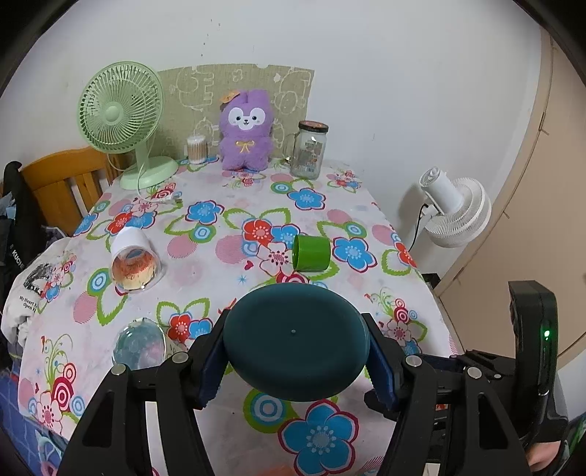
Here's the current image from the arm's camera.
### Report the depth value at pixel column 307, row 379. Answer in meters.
~0.073 meters.

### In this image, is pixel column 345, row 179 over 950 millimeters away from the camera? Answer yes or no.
No.

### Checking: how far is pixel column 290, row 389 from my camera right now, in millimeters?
~73 millimeters.

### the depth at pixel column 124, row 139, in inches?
~12.8 inches.

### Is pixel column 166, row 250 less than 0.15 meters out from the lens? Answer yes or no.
No.

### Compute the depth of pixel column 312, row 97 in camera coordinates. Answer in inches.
~20.3 inches.

